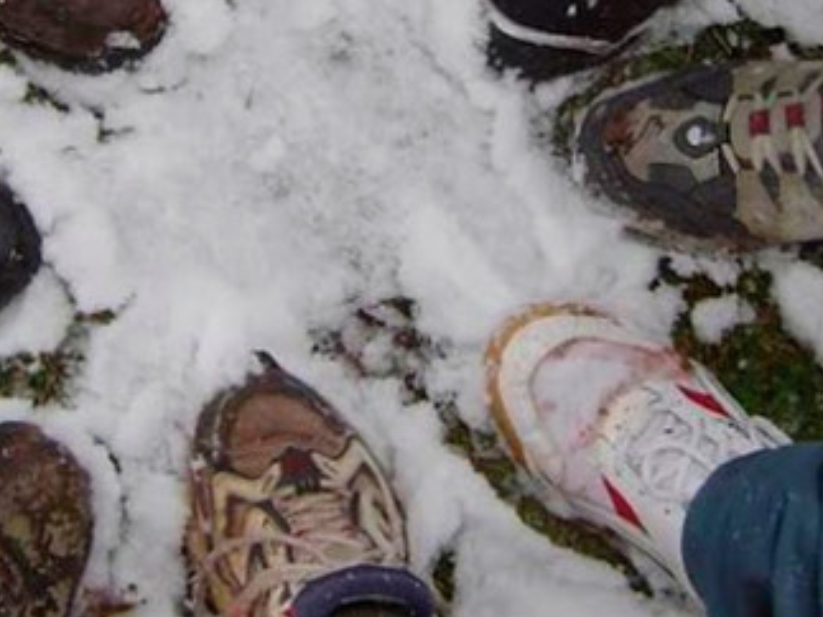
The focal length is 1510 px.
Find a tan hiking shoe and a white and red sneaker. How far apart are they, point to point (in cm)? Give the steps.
Tan hiking shoe: at (289, 523), depth ≈ 79.7 cm
White and red sneaker: at (615, 424), depth ≈ 80.8 cm
Gap in the image plane ≈ 18.1 cm
Depth gap = 80.8 - 79.7 = 1.1 cm
Distance = √(gap in the image plane² + depth gap²) = √(18.1² + 1.1²) = 18.1 cm
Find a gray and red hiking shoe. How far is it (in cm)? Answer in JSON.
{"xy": [745, 156], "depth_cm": 81.5}
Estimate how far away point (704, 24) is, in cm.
89.5
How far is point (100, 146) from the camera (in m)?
0.851
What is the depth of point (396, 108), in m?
0.868
